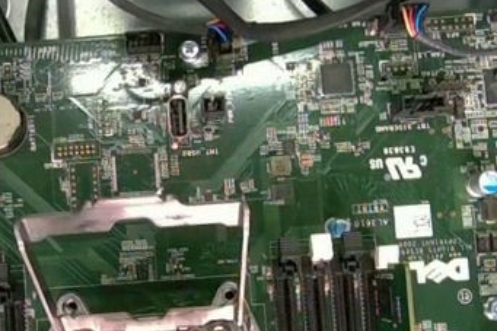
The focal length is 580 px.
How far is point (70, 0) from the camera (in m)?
0.22
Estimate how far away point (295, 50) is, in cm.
20.6
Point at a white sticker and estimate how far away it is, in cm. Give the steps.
Pixel: (411, 219)
Edges: (395, 223), (430, 220)
Apparent size = √((430 − 395)² + (223 − 220)²) = 35 px
Physical size ≈ 1.2 cm
Distance = focal length × physical size / apparent size = 580 × 1.2 / 35 = 19.9 cm
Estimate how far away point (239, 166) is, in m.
0.20
